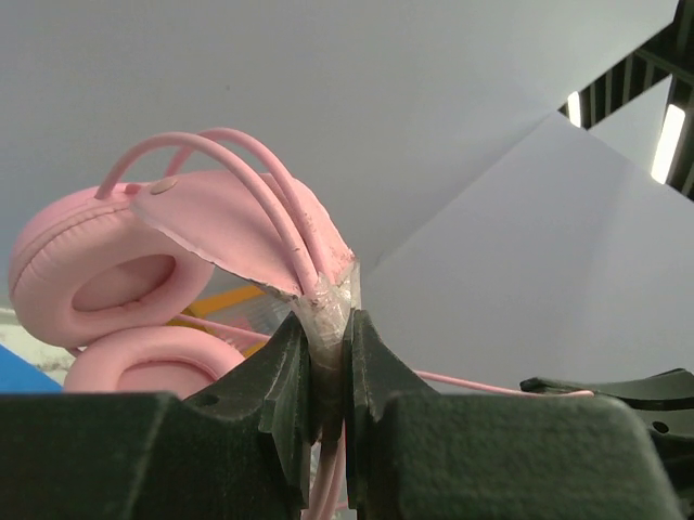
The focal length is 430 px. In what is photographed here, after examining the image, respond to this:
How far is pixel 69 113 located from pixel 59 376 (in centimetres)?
39.9

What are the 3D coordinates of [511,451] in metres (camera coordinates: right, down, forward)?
(0.012, 0.014, 0.031)

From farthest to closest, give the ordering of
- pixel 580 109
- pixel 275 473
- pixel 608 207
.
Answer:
pixel 580 109 > pixel 608 207 > pixel 275 473

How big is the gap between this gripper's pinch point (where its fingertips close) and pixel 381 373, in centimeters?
6.4

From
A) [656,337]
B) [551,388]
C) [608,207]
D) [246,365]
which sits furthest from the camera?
[608,207]

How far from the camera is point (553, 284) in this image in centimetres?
86.1

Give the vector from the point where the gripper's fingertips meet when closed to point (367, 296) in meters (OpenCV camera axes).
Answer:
(0.048, 0.060, 0.936)

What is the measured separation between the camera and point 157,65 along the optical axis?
1.617 feet

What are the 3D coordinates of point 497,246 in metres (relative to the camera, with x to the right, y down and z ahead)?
(0.325, -0.042, 0.942)

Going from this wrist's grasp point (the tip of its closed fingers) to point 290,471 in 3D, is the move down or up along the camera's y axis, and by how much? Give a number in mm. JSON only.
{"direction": "down", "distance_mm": 21}

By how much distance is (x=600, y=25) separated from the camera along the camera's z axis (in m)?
0.779

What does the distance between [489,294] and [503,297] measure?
31 millimetres

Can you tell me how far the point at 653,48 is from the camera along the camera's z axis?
2.405 meters

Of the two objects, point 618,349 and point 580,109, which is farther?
point 580,109

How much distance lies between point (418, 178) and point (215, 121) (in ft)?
1.453

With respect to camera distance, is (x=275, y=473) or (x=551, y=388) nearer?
(x=275, y=473)

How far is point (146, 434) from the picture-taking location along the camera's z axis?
0.109ft

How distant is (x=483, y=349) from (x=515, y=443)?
929 mm

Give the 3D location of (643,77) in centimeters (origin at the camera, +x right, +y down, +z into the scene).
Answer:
(181.8, -116.7, 260.7)

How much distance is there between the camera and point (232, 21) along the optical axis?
49.1 cm

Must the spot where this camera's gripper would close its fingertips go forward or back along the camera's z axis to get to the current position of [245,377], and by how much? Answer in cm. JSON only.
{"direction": "back", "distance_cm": 6.4}

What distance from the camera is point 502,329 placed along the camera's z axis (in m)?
0.892

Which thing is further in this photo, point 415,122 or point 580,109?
point 580,109

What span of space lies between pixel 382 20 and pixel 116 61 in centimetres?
33.7

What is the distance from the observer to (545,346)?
841 millimetres

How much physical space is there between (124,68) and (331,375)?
51.0 cm

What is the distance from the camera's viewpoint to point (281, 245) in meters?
0.125
